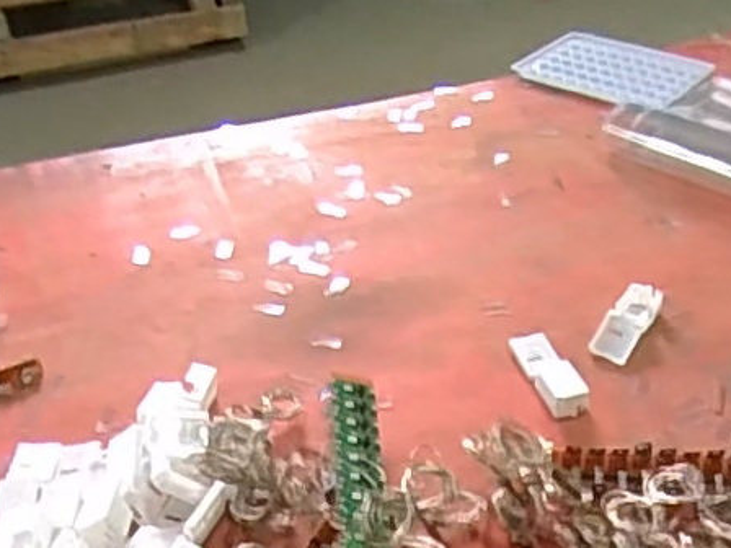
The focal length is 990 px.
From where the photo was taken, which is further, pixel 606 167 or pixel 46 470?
pixel 606 167

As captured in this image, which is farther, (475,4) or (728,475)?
(475,4)

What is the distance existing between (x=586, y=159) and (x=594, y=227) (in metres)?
0.078

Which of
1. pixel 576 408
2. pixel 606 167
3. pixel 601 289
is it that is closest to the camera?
pixel 576 408

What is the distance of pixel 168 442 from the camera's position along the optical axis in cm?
43.6

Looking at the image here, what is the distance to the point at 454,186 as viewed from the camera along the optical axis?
0.634m

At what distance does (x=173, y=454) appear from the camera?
427mm

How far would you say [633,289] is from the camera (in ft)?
1.703

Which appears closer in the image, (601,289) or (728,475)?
(728,475)

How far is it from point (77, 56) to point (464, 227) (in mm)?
1644

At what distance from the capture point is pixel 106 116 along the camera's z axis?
218.5cm

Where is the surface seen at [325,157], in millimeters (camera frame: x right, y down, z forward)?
(-27, -80, 675)

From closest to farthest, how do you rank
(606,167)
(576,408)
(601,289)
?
(576,408), (601,289), (606,167)

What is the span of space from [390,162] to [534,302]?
177 mm

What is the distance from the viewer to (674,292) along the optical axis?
53.8 cm

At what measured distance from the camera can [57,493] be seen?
1.398 ft

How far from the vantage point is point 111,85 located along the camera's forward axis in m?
2.137

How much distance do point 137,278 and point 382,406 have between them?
0.182 metres

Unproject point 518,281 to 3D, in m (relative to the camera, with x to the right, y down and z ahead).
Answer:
(0.085, 0.004, 0.548)

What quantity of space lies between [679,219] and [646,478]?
0.224 m

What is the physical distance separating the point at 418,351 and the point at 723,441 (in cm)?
15.1

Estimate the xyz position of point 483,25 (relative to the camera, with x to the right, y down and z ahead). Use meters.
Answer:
(0.272, -0.572, 2.270)

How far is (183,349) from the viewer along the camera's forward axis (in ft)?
1.671
